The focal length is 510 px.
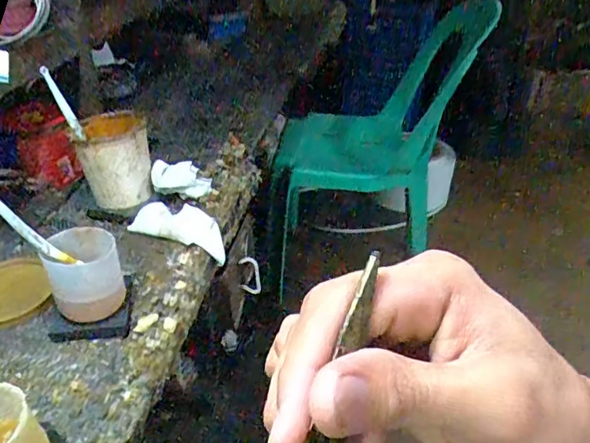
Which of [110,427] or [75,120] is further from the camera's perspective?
[75,120]

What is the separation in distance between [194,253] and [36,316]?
0.549 feet

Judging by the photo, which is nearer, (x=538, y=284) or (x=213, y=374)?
(x=213, y=374)

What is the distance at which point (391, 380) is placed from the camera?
15.2 centimetres

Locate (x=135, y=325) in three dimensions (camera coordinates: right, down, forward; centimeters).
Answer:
(-15.1, 9.8, 48.5)

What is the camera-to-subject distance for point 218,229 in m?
0.61

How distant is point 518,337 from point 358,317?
0.06m

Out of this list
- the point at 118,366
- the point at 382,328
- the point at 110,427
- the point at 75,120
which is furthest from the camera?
the point at 75,120

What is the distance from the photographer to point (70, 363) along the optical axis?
17.97 inches

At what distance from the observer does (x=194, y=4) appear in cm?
59.6

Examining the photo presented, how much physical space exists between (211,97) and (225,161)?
0.09m

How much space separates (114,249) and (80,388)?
123mm

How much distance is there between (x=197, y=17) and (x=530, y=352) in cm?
55.9

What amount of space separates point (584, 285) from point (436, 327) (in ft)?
4.92

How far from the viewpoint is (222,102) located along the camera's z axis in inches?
26.94

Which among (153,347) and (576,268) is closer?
(153,347)

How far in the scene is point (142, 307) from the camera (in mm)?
505

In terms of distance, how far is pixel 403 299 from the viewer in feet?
0.57

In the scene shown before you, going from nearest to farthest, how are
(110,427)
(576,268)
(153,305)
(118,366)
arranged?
(110,427), (118,366), (153,305), (576,268)

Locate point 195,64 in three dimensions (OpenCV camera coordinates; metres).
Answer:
(-0.130, -0.206, 0.673)

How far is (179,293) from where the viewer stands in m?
0.52

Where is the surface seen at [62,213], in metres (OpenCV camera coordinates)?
(-0.304, -0.011, 0.668)

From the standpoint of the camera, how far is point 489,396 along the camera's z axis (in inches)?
6.06
